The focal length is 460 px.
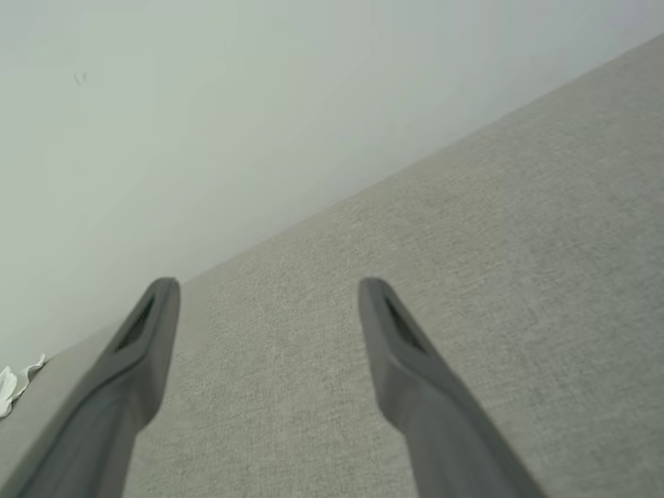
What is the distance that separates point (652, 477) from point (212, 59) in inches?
21.18

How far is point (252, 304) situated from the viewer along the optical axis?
1.236 ft

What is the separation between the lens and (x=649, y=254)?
0.233 metres

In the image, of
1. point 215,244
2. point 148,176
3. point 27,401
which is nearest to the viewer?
point 27,401

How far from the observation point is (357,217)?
407 millimetres

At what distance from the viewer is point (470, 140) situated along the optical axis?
1.362ft

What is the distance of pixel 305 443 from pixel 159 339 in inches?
7.16

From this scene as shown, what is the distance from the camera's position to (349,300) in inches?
12.37

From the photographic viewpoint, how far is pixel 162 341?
3.38 inches

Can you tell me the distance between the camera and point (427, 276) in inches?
11.55

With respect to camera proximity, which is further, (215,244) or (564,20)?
(215,244)

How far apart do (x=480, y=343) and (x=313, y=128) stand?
16.04 inches

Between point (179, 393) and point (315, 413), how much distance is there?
13.4cm

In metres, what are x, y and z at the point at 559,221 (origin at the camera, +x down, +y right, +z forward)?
(-0.015, 0.127, 0.275)

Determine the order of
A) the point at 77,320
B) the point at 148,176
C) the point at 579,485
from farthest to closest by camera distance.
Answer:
the point at 77,320 → the point at 148,176 → the point at 579,485

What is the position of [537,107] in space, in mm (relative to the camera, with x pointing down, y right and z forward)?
(-116, 166, 398)

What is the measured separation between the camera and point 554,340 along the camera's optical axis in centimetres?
22.1

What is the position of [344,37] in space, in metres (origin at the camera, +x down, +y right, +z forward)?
(-0.240, 0.013, 0.523)

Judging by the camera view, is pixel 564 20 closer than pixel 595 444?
No

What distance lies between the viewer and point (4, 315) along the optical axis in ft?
2.462

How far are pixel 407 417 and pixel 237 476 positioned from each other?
0.205 metres

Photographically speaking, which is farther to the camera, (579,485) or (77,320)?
(77,320)

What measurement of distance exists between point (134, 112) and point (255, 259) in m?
0.281
